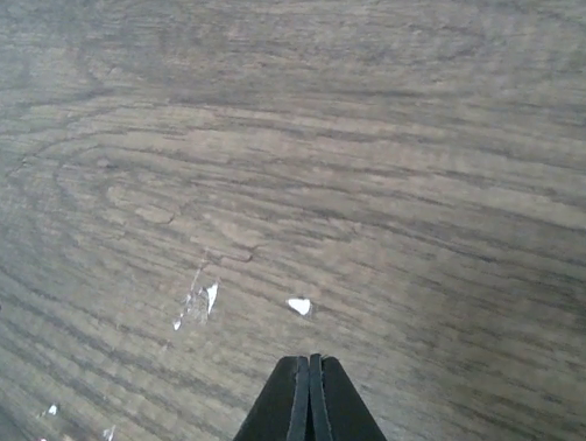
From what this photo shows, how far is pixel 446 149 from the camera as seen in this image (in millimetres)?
147

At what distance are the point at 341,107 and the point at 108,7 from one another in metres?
0.185

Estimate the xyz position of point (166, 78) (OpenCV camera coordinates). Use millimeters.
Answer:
(-63, -70, 225)

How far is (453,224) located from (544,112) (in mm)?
44

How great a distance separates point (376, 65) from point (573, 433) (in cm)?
13.2

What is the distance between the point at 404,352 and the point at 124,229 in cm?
13.3

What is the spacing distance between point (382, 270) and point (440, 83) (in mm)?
68

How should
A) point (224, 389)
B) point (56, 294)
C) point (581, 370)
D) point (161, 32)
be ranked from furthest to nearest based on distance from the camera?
point (161, 32)
point (56, 294)
point (224, 389)
point (581, 370)

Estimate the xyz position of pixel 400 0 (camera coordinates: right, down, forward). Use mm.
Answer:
(42, -86, 176)

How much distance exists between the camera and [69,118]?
0.824ft

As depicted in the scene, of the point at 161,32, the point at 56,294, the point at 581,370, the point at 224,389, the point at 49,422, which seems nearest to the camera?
the point at 581,370

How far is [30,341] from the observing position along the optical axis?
20.6cm

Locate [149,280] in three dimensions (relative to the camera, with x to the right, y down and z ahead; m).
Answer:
(-0.058, 0.024, 0.186)

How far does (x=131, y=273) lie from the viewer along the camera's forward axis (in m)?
0.191

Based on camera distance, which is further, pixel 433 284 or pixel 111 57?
pixel 111 57

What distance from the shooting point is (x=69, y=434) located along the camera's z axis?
178mm

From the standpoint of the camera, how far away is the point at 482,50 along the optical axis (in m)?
0.153

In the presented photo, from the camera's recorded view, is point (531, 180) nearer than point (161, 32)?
Yes

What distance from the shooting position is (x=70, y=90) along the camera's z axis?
0.260 metres

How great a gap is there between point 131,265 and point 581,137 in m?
0.171

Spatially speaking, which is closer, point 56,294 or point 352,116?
point 352,116

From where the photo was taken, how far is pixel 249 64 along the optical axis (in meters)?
0.201

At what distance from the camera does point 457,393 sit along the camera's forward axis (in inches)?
4.83
